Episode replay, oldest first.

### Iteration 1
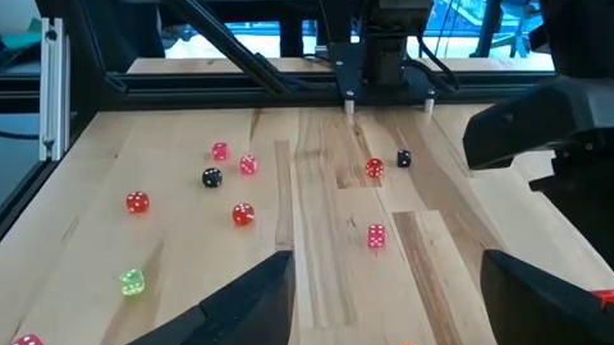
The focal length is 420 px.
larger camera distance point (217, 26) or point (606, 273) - point (217, 26)
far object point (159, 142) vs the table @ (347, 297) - point (159, 142)

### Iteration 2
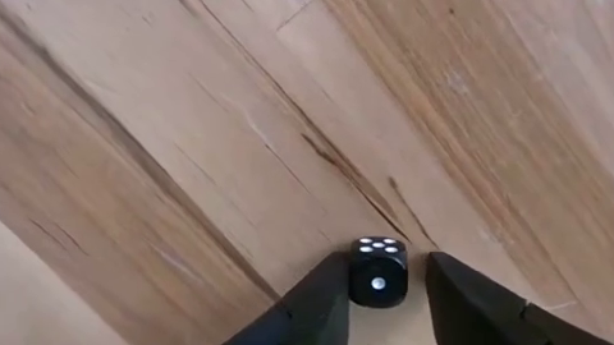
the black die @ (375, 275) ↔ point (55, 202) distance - 8.3 cm
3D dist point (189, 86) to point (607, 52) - 9.8 cm
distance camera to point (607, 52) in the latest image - 8.9 cm

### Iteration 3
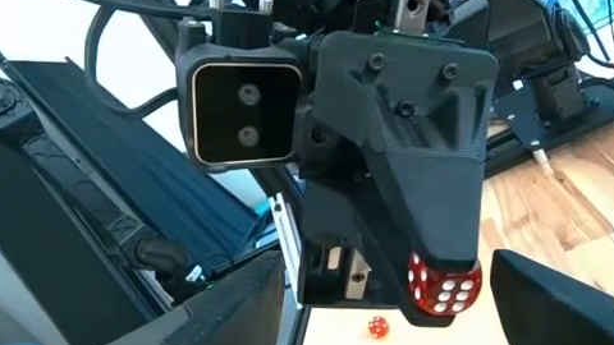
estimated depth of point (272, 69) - 16.6 cm

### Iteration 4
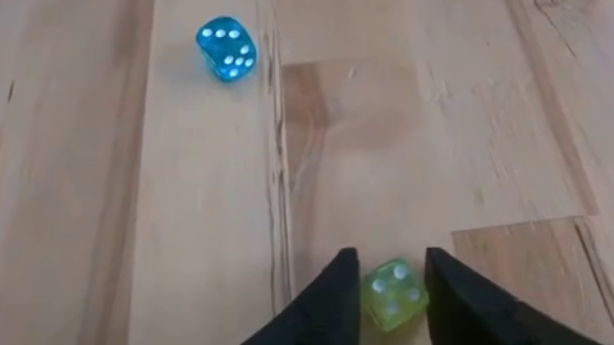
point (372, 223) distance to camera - 9.2 cm
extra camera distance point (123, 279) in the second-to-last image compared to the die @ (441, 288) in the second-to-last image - 231.0 cm
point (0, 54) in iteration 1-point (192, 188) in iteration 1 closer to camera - point (192, 188) in iteration 1
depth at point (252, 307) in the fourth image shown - 8.7 cm
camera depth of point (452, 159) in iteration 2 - 9.7 cm
